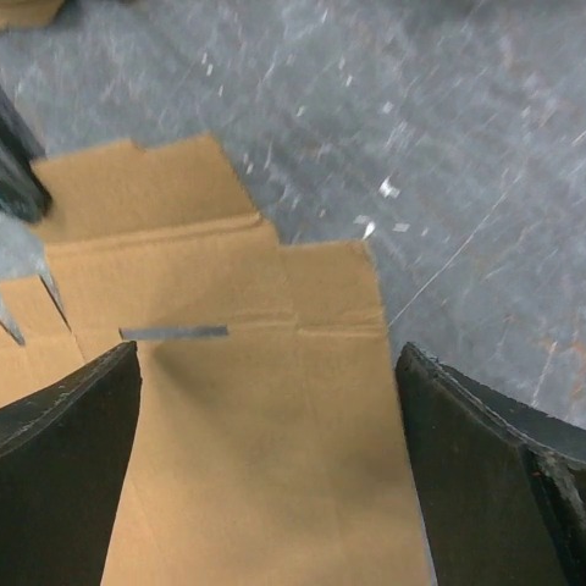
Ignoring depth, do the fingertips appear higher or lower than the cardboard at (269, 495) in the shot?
higher
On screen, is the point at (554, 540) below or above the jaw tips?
below
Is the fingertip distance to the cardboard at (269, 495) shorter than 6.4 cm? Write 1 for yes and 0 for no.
1
